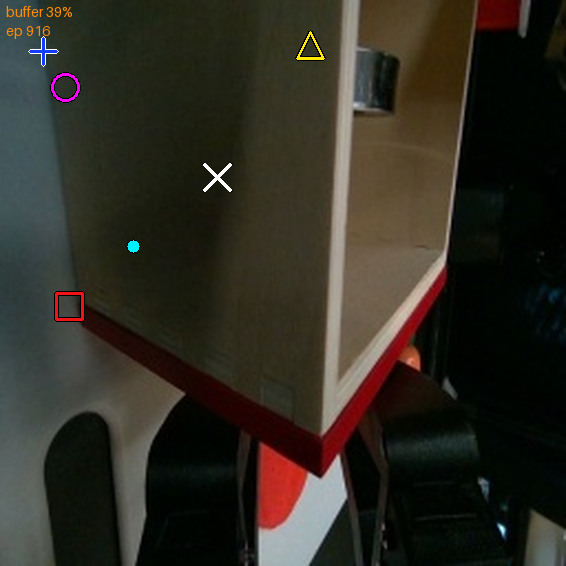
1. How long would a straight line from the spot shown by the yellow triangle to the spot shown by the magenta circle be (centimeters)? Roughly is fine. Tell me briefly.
Just about 7 centimeters.
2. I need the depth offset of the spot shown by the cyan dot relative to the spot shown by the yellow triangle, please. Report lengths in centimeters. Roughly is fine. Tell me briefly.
3 centimeters, approximately.
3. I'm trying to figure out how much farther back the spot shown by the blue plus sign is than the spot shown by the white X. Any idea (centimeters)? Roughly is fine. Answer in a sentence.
That's about 3 centimeters.
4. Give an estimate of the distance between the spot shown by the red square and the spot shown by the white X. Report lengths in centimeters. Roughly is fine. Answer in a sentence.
It comes to 7 centimeters.
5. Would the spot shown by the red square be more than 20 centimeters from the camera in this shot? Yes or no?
No
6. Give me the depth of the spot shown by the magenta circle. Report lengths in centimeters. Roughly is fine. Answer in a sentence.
I'd estimate 9 centimeters.
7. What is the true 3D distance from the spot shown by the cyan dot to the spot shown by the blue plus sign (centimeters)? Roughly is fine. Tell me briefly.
Estimated: 5 centimeters.
